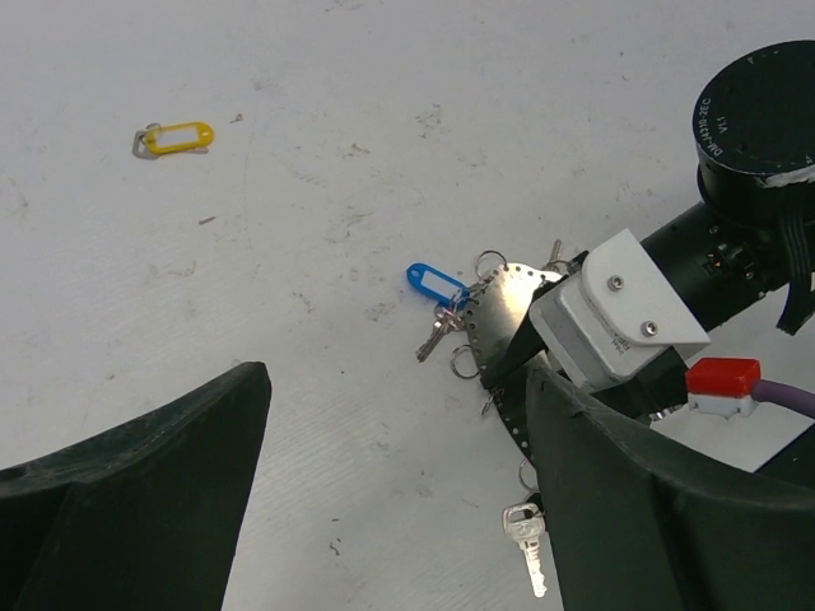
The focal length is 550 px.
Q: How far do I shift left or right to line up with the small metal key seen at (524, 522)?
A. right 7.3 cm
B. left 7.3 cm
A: A. right 7.3 cm
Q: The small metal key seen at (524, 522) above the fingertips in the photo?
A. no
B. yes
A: A. no
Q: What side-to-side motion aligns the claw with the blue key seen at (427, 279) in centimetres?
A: right 1.2 cm
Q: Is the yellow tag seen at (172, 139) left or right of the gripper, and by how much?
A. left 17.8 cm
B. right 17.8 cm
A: A. left 17.8 cm
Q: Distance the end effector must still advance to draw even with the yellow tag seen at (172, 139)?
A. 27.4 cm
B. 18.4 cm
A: A. 27.4 cm
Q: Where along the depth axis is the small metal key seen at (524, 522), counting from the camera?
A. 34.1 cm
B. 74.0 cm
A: A. 34.1 cm
